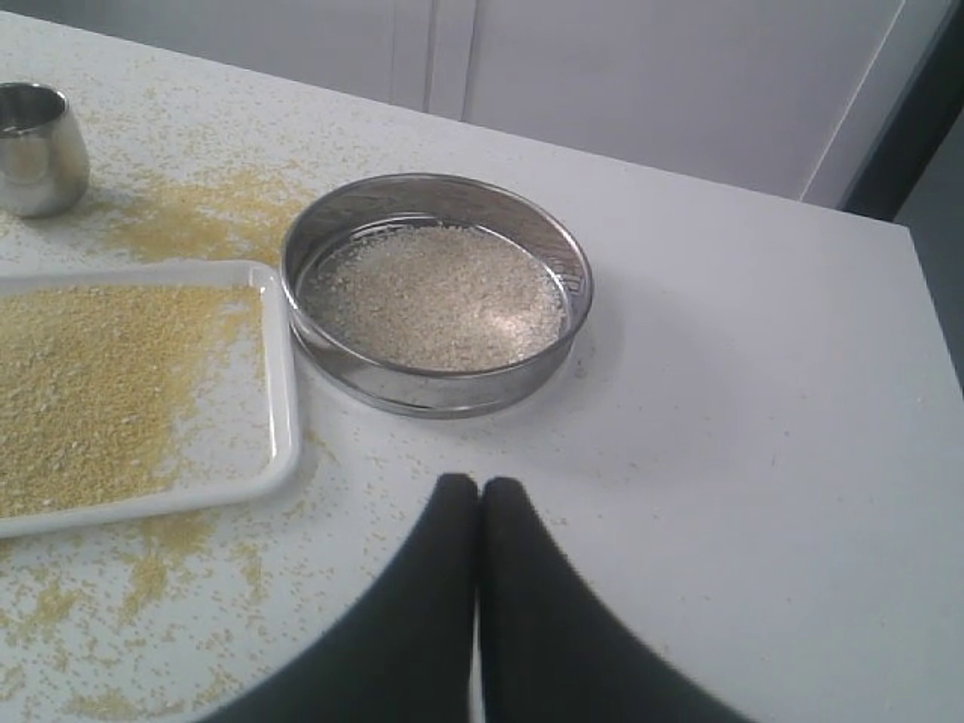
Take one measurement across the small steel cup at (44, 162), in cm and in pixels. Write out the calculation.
Real span ≈ 9.0 cm
Endpoints: (44, 86), (44, 216)
Span in the image = 216 - 86 = 130 px
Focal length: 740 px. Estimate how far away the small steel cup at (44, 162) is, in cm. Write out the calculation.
Depth = focal length × real span / span in the image = 740 × 9.0 / 130 = 51.2 cm
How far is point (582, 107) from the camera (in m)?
1.085
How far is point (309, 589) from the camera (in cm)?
37.6
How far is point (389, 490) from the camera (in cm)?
42.2
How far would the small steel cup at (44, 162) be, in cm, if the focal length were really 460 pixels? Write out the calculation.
Depth = focal length × real span / span in the image = 460 × 9.0 / 130 = 31.8 cm
